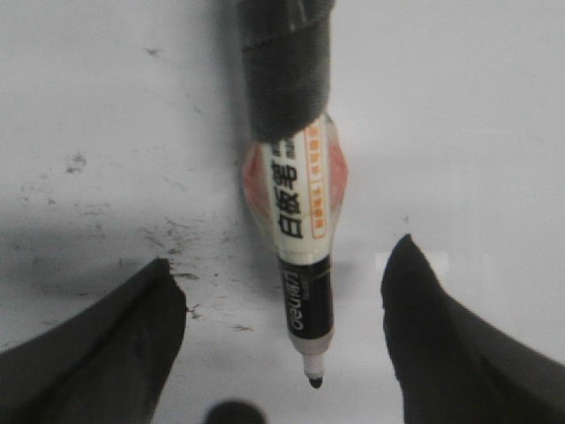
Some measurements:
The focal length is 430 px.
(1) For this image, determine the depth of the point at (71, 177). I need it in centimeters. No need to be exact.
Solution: 13 cm, roughly.
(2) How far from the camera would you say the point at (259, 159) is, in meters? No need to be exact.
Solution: That's 0.11 m.
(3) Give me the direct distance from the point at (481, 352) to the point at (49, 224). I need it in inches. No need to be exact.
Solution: My estimate is 5 in.
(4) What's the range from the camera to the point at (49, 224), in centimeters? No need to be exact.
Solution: 14 cm from the camera.
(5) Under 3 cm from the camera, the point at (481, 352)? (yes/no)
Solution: no
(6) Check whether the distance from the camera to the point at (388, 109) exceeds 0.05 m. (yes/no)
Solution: yes
